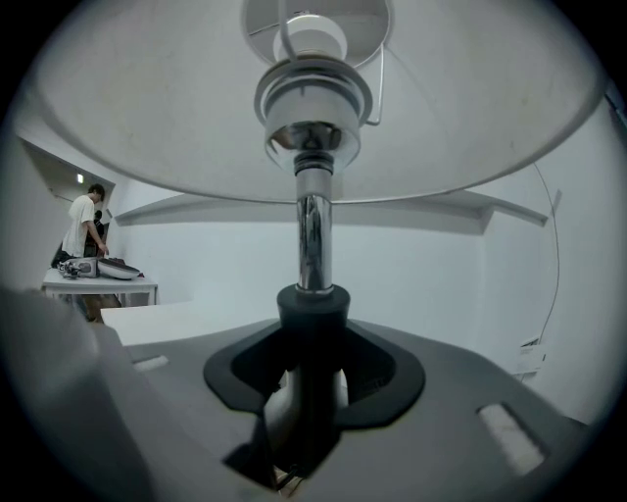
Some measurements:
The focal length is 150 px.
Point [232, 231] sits 783 millimeters from the camera.
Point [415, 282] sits 553 millimeters from the camera.
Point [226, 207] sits 828 millimeters from the camera.
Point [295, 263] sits 673 millimeters from the camera.
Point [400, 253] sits 581 millimeters from the camera.
